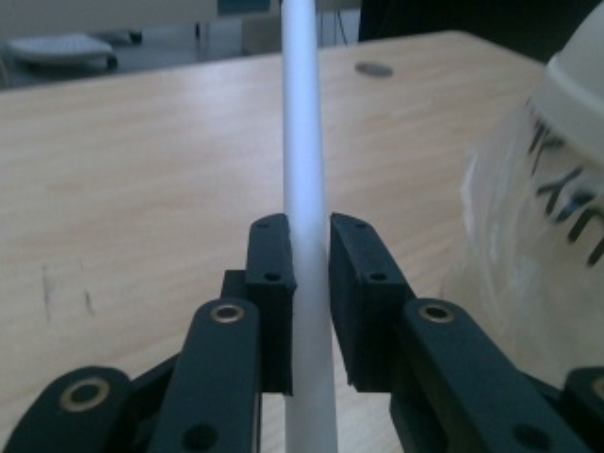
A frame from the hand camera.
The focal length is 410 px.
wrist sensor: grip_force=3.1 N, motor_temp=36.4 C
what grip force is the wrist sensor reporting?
Grip force reads 3.1 N.
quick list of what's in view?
A black gripper, a long white rod, a wooden-looking table and a translucent container with dark lettering.
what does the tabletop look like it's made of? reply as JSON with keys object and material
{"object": "tabletop", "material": "wood or wood-effect laminate"}
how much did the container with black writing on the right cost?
Can't tell the price of that from a photo.
Please report the distance between the lens and the white tube near (304, 170). Answer in metres. Roughly is fine.
0.10
Tell me by how much the surface at (385, 233) is farther from the camera than the surface at (112, 272). Answer in metres. Roughly is fine.
0.06
